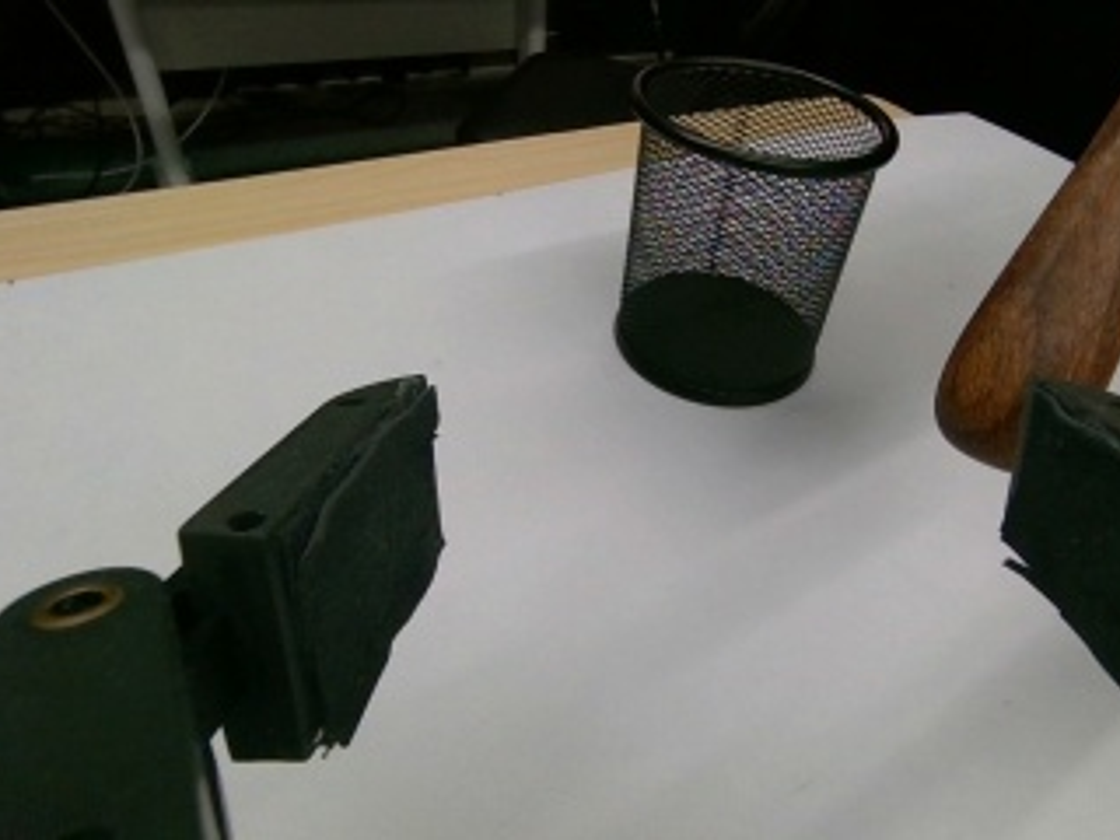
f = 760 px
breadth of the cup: 7.5 centimeters
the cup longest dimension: 12.6 centimeters
